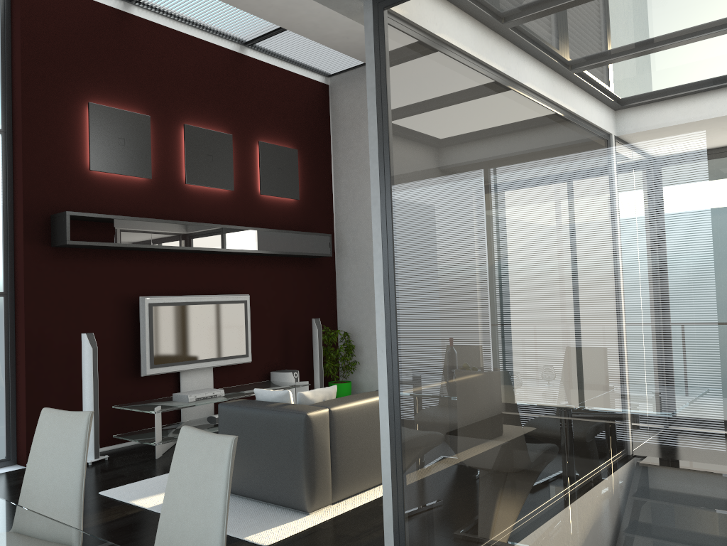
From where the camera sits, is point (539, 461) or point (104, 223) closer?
point (539, 461)

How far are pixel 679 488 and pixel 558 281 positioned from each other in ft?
2.50

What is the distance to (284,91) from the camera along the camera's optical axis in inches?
331

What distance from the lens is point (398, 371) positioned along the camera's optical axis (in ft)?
8.81

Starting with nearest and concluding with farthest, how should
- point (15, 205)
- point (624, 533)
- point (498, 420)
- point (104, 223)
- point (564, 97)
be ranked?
point (624, 533)
point (564, 97)
point (498, 420)
point (15, 205)
point (104, 223)

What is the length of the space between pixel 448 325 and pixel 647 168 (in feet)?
3.07

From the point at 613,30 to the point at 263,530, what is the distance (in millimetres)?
3235

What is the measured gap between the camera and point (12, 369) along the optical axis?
5753 millimetres

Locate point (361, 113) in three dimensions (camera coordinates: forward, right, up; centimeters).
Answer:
(872, -2, 221)

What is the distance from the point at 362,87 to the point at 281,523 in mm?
6356

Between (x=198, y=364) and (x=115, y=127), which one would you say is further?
(x=198, y=364)

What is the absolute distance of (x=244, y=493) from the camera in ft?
14.4

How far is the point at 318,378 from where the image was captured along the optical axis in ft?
26.0

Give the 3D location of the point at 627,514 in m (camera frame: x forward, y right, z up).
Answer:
(2.09, 0.88, -0.80)

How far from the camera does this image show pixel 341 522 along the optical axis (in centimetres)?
390

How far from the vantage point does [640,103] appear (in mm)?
2080

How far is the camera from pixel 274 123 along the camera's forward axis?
8.22 meters

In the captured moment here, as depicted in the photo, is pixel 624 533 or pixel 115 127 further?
pixel 115 127

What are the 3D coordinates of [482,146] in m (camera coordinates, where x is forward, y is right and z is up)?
(2.45, 0.46, 0.49)

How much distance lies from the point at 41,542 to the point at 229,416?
279 centimetres

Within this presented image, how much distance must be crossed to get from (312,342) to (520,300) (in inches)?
251

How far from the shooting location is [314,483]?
4.06 metres

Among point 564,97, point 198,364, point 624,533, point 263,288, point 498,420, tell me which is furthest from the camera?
point 263,288
